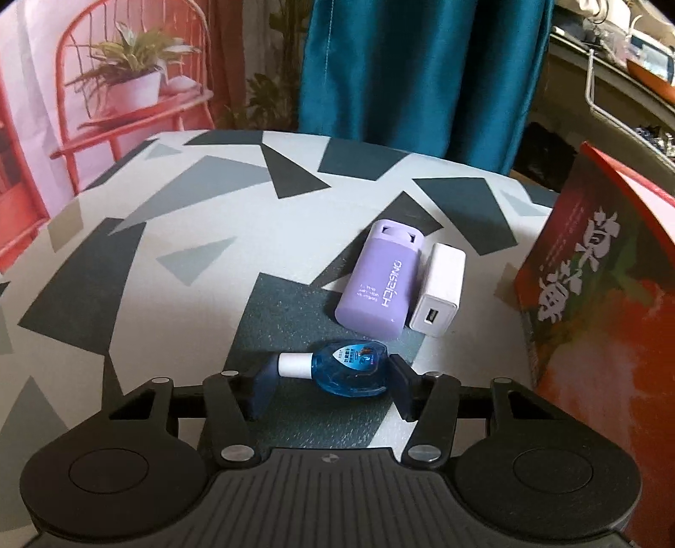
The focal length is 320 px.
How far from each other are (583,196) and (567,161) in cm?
80.1

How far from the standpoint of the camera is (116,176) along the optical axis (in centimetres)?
30.3

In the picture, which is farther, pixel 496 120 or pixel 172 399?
pixel 496 120

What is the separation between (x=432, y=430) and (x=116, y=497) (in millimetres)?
71

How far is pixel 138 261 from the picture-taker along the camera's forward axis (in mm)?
210

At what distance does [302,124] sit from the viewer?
1.308ft

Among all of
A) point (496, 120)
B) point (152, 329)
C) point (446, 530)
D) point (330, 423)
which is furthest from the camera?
point (496, 120)

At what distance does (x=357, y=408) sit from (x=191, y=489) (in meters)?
0.12

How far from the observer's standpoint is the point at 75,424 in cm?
11.9

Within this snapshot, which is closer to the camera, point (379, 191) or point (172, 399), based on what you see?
point (172, 399)

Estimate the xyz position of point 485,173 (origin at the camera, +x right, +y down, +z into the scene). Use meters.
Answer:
(0.197, -0.134, 0.375)

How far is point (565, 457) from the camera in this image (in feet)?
0.15

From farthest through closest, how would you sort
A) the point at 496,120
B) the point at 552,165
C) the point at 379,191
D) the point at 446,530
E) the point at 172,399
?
1. the point at 552,165
2. the point at 496,120
3. the point at 379,191
4. the point at 172,399
5. the point at 446,530

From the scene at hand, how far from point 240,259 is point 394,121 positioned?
290mm

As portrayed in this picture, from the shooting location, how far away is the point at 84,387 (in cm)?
13.5

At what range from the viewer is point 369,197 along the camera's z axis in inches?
11.45

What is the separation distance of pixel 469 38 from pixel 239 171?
0.33 m

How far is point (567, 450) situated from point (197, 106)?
932 mm

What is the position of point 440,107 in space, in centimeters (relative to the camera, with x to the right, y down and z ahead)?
(13.2, -21.4, 35.3)

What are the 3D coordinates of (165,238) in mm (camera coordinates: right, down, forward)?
(-139, -30, 229)

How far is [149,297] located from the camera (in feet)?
0.62

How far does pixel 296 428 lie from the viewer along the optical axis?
0.14 metres

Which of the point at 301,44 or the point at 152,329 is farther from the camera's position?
the point at 301,44
